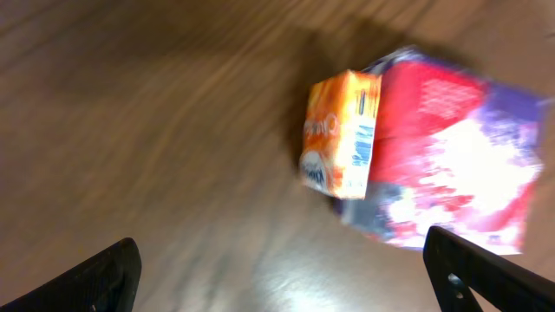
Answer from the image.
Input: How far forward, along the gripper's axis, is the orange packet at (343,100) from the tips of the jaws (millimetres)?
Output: About 91 millimetres.
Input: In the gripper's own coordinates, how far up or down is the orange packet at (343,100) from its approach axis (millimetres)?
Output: 32 millimetres up.
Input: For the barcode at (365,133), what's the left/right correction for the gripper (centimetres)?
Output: 5.3 centimetres right.
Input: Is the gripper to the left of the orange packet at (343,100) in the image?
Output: Yes.
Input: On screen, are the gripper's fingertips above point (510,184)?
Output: No.
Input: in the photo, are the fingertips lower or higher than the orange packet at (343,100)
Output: Lower.
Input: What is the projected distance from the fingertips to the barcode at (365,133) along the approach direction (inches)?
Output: About 3.4 inches.
